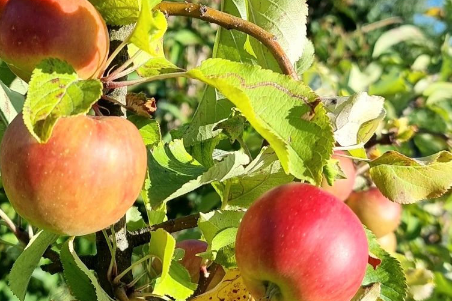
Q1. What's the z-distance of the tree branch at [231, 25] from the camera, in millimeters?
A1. I'd say 542 mm.

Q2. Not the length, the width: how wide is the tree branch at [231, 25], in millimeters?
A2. 6 mm or so.

